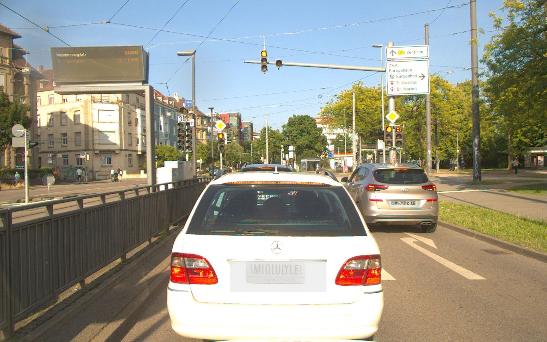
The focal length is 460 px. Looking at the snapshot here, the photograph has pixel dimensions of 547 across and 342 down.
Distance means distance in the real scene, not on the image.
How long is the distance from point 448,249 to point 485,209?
549 cm

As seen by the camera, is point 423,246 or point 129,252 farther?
point 423,246

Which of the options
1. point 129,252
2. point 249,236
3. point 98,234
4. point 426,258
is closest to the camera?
point 249,236

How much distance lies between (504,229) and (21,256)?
961 centimetres

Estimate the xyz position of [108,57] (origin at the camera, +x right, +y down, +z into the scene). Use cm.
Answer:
(-308, -191, 833)

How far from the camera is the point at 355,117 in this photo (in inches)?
2815

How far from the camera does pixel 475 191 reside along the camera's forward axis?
2203 cm

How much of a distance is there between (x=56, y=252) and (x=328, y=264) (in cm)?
262

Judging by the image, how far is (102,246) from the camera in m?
5.53

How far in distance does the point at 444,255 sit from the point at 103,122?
238 feet

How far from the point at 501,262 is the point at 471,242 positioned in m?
2.04

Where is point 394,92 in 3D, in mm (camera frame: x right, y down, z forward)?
(4826, -2981, 19003)

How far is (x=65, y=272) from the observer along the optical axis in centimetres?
447

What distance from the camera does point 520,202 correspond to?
15384 mm

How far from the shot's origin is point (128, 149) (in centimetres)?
7772

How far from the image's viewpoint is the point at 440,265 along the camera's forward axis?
24.5ft

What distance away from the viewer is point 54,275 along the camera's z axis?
4.20 meters

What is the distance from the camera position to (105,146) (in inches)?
2895

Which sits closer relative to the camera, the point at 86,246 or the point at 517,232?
the point at 86,246

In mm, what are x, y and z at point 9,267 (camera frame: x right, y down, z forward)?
(-2064, 724, 3533)

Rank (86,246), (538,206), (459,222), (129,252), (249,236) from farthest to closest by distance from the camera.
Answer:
(538,206) > (459,222) > (129,252) > (86,246) > (249,236)

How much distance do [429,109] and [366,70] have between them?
2668 centimetres

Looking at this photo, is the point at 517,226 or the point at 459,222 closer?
the point at 517,226
